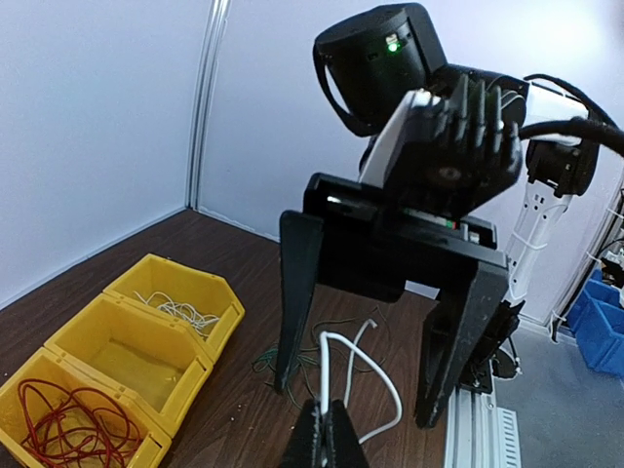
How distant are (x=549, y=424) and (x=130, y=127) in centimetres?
97.7

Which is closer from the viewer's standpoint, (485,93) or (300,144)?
(485,93)

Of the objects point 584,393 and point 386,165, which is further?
point 584,393

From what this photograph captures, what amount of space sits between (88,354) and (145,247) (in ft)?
1.053

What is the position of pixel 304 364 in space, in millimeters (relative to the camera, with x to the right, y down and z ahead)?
(-24, 179, 467)

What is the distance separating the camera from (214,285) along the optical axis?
1.557 feet

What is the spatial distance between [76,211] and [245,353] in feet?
1.412

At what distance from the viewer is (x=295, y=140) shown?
727 mm

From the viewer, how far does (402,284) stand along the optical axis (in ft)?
0.599

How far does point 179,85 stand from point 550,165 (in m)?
0.759

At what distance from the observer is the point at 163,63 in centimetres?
58.7

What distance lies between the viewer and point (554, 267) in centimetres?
62.4

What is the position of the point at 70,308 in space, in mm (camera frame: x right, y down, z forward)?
(-409, 105, 423)

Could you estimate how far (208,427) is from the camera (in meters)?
0.336

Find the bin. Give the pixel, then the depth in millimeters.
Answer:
[146, 336], 381 millimeters

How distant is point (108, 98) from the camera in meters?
0.496

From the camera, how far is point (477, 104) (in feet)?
0.260

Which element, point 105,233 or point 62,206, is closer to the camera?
point 62,206
